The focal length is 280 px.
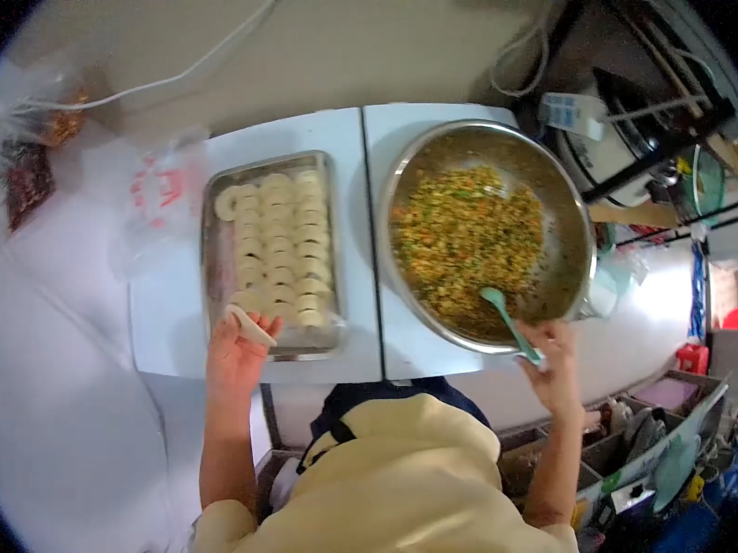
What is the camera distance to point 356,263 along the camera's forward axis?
484 millimetres

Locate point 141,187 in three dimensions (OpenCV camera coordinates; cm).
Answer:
(-50.6, -20.4, 45.7)

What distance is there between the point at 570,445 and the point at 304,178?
597 millimetres

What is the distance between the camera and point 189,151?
494mm

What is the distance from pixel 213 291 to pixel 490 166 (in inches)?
22.34

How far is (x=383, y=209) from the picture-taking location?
373mm

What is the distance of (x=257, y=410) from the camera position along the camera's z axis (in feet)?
3.841

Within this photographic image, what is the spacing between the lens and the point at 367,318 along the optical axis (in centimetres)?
47.9

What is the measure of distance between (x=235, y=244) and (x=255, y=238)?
43 mm

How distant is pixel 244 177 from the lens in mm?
469

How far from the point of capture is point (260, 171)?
1.539 ft

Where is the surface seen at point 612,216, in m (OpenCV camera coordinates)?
(0.516, -0.132, 0.425)

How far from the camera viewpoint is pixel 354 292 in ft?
1.602

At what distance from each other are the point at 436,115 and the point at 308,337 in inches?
19.53

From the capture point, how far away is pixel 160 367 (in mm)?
520

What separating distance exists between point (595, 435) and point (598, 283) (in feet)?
2.735

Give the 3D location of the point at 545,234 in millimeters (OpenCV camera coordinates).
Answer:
(323, -79, 444)
